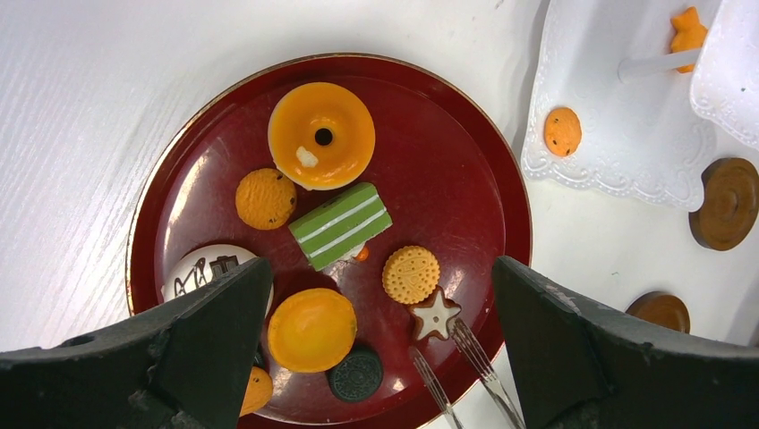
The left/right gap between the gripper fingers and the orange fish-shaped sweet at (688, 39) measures 30 cm right.
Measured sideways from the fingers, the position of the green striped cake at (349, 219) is 2 cm left.
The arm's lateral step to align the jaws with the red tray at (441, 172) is 5 cm right.
